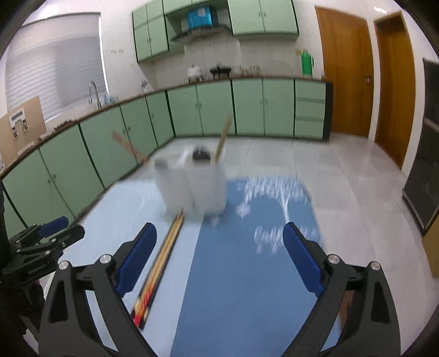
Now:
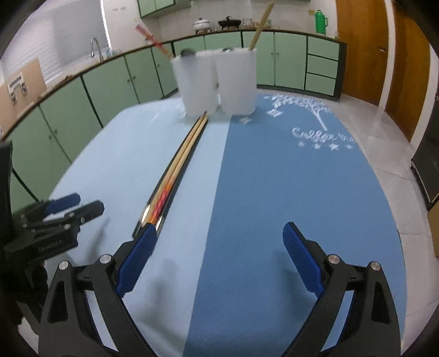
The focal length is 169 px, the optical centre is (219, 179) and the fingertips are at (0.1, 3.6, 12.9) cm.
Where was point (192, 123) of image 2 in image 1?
[170, 222]
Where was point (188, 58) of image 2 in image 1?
[164, 170]
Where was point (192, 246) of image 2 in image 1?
[168, 330]
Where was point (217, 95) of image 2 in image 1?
[191, 196]
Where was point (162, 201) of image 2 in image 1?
[147, 297]
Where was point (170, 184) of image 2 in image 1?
[152, 285]
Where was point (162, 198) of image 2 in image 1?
[147, 295]
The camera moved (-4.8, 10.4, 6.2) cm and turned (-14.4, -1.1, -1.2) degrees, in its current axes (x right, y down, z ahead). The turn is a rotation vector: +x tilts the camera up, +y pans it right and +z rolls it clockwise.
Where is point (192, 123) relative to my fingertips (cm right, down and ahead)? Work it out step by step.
Match in image 1: (170, 222)
Lens distortion: too large to triangulate
Depth by eye ≈ 29.4 cm
Right of the camera ≈ -5.0 cm
Down from the camera ≈ -10.2 cm
From the fingertips = (right, down, depth) − fingertips = (-5.0, -10.2, 29.4) − (0.1, 3.6, 12.9) = (-5.1, -13.8, 16.5) cm
Between the fingers? no
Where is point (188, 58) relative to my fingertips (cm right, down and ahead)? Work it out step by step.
Match in image 1: (164, 170)
Lens distortion: too large to triangulate
Depth by eye ≈ 22.3 cm
Right of the camera ≈ -5.2 cm
Down from the camera ≈ -20.0 cm
From the fingertips = (right, down, depth) − fingertips = (-5.2, -20.0, 22.3) − (0.1, 3.6, 12.9) = (-5.3, -23.6, 9.4) cm
Between the fingers? no
